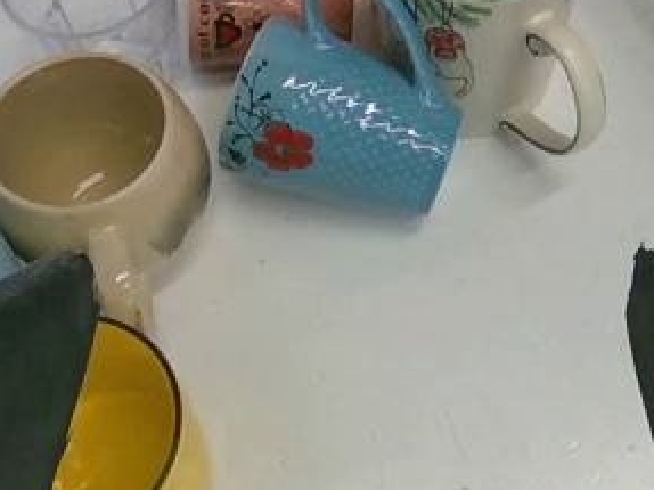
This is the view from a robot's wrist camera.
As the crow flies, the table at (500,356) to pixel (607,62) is 19.0 cm.
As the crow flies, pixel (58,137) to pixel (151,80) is 5.8 cm.
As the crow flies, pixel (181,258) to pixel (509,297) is 16.4 cm.
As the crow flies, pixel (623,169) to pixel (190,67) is 24.6 cm.
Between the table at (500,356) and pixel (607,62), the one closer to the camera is the table at (500,356).
